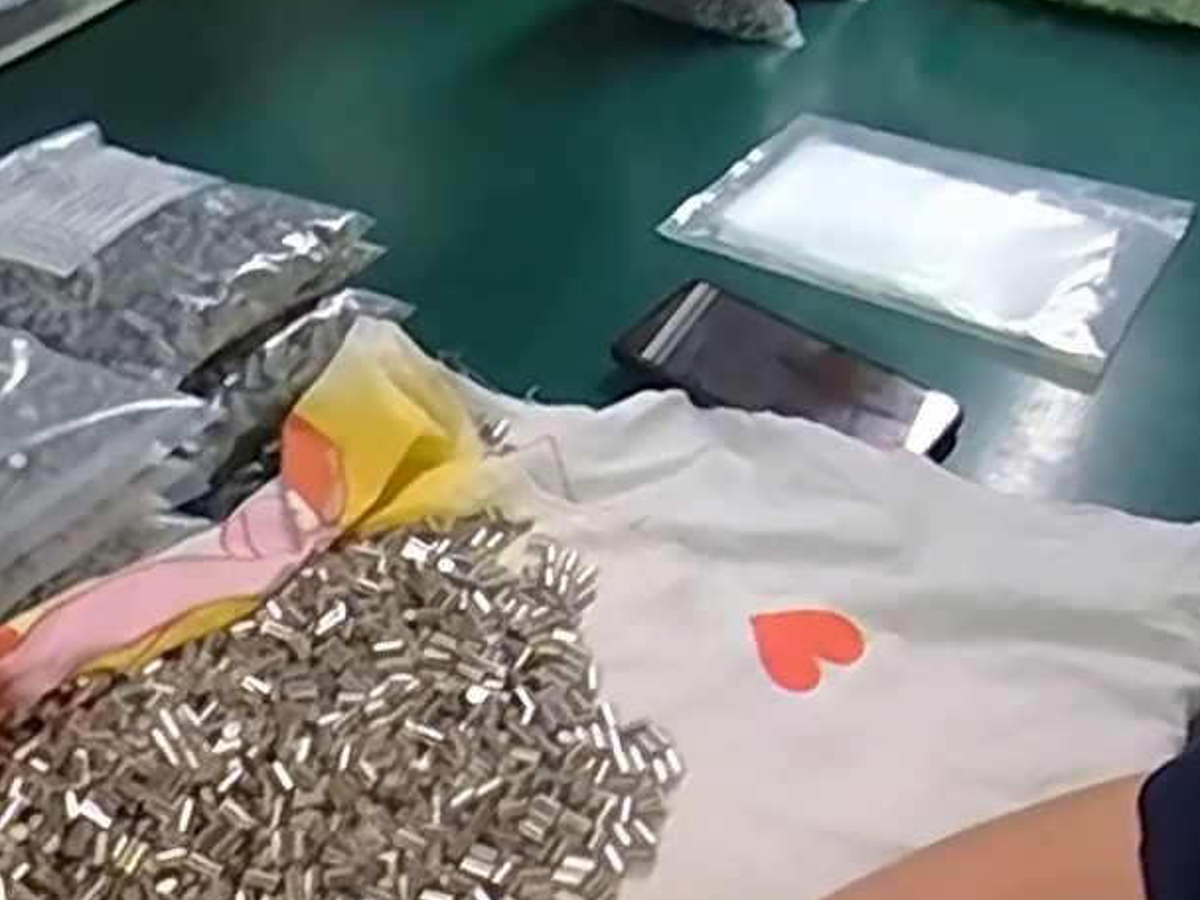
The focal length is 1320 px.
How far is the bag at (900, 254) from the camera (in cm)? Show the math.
Opposite edges: (734, 163), (1140, 308)
Real size ≈ 25.0 cm
Apparent size = sqrt((1140 - 734)^2 + (308 - 163)^2) = 431 px
Depth = focal length * real size / apparent size = 1320 * 25.0 / 431 = 76.6 cm
